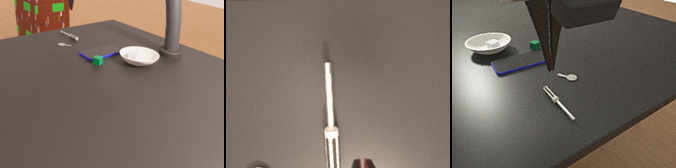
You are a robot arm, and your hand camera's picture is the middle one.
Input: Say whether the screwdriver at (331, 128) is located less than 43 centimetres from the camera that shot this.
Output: Yes.
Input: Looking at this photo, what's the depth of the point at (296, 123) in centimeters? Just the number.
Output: 21.6
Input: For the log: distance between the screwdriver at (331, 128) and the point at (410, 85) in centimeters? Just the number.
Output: 8.4
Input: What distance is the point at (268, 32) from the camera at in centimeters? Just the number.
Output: 19.8
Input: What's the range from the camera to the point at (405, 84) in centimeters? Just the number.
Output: 20.2
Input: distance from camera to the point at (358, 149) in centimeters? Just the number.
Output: 22.0
